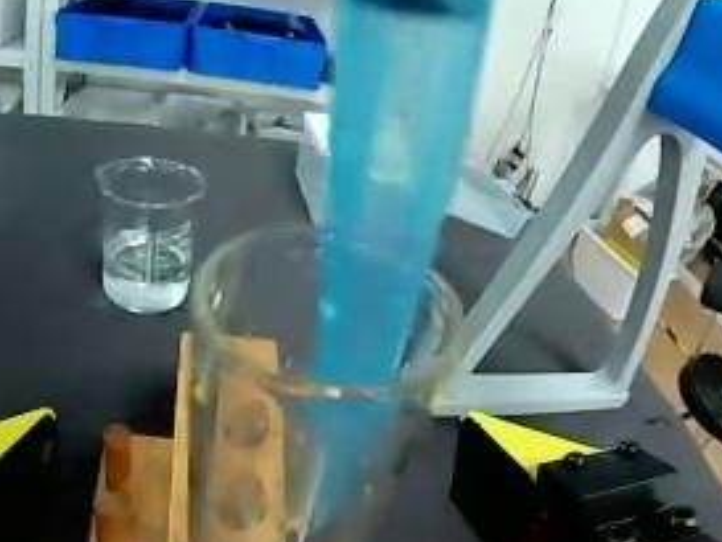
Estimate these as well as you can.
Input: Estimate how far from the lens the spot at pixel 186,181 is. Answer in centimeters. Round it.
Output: 33 centimeters.
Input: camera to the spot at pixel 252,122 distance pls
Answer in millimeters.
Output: 2024 millimeters.
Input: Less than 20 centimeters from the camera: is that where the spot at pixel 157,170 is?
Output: Nope.
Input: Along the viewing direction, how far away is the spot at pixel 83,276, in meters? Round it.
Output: 0.35 meters.
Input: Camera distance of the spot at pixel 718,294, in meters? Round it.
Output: 1.19 meters.
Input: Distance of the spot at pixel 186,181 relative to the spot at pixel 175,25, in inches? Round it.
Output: 54 inches.
